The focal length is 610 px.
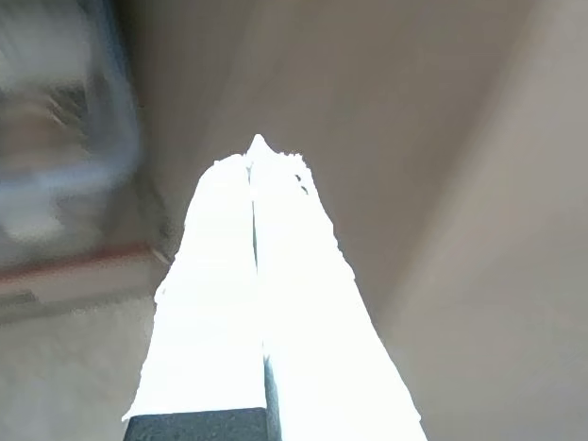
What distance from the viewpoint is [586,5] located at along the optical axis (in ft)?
0.518

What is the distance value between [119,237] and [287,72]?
0.419 m

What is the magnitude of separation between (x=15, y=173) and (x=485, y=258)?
1.204ft

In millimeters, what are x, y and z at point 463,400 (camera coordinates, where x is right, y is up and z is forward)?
(64, -70, 247)

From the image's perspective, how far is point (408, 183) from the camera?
238mm

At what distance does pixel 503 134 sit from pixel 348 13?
0.271 feet

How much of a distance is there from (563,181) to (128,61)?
47.7 cm

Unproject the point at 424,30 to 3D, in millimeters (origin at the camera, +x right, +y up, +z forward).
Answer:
(42, 63, 206)

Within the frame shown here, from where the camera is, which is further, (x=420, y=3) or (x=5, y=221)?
(x=5, y=221)

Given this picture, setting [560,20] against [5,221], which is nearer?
[560,20]

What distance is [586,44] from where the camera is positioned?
16.1 centimetres

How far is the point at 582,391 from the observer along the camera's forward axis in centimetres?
19.6

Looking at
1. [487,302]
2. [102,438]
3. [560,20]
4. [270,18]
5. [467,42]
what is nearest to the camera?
[560,20]

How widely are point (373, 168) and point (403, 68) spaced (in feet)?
0.155

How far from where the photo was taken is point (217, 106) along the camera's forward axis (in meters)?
0.388

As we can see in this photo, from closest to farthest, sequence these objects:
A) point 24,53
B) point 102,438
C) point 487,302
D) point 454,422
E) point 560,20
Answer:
point 560,20
point 487,302
point 454,422
point 24,53
point 102,438

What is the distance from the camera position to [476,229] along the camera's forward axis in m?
0.215

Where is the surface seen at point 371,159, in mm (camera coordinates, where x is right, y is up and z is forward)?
(30, 25, 253)

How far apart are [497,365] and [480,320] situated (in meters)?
0.016

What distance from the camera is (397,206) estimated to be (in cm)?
24.8

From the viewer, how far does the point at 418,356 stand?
0.871ft

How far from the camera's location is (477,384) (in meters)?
0.238

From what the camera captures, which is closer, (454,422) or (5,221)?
(454,422)
